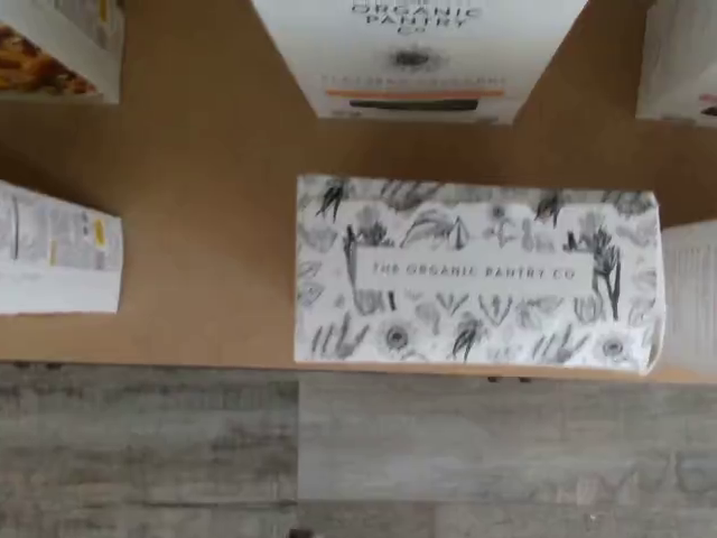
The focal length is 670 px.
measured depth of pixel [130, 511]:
48cm.
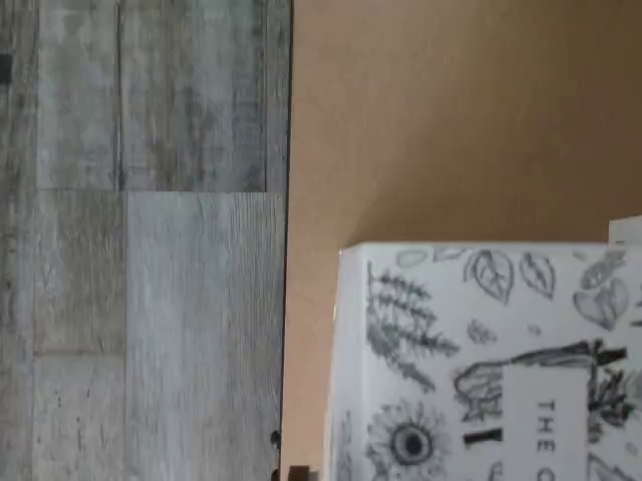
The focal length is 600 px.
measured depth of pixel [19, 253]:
36cm.
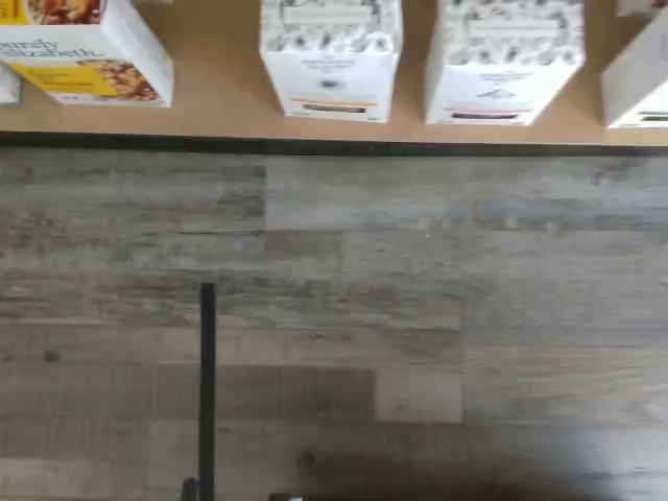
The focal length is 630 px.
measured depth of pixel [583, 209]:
78cm.
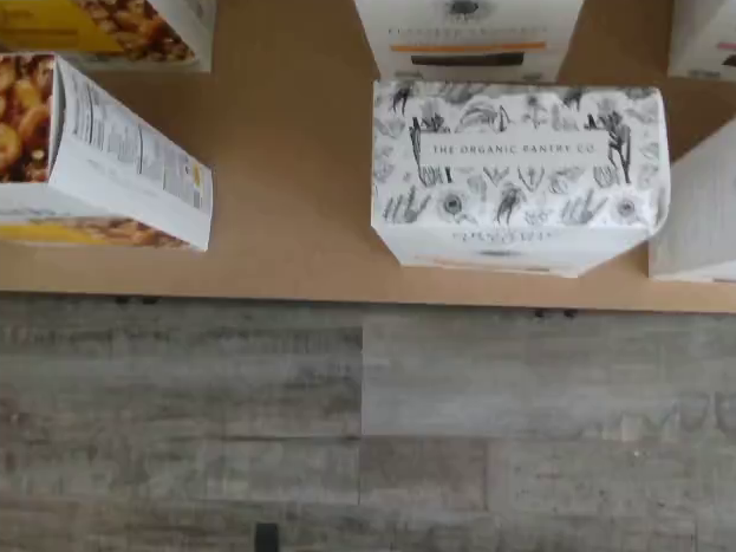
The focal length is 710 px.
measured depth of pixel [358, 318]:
56cm.
